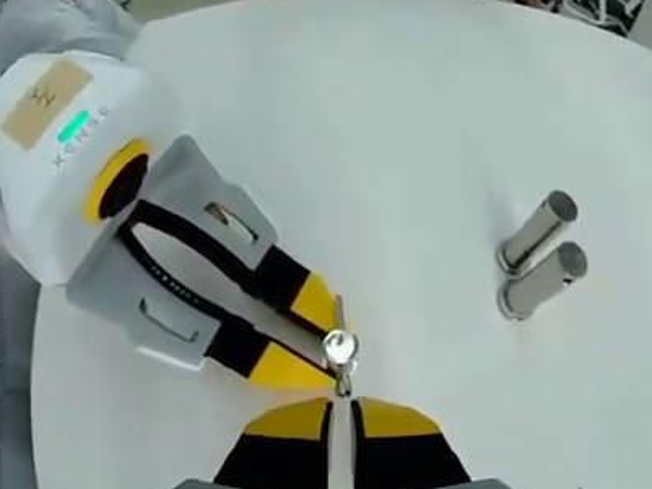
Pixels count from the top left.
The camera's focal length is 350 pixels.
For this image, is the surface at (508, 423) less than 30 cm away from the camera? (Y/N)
Y.

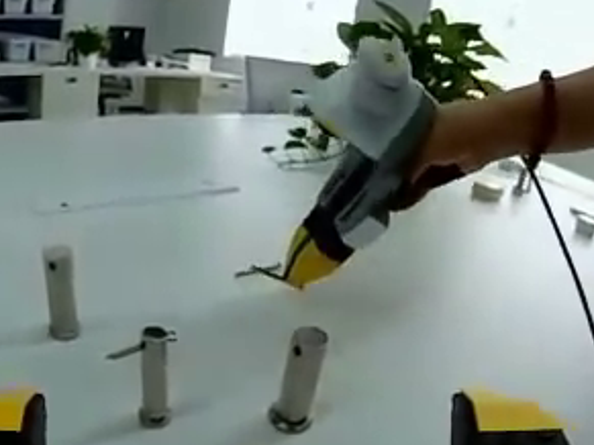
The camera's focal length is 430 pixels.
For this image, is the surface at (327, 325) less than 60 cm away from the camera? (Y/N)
Y.

